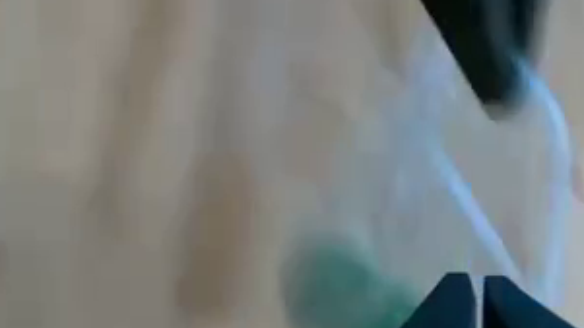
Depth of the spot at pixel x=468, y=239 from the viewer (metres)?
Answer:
It's 0.368 m away.
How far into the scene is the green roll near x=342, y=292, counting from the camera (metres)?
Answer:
Close to 0.337 m.
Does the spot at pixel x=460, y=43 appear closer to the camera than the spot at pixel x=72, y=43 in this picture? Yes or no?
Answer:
yes
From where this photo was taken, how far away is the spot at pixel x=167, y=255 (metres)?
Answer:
Looks like 0.327 m.
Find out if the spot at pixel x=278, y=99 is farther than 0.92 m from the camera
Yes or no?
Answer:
no
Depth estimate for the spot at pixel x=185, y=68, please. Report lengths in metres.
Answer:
0.382 m, roughly.
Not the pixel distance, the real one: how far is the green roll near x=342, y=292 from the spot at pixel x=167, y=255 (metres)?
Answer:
It's about 0.091 m.
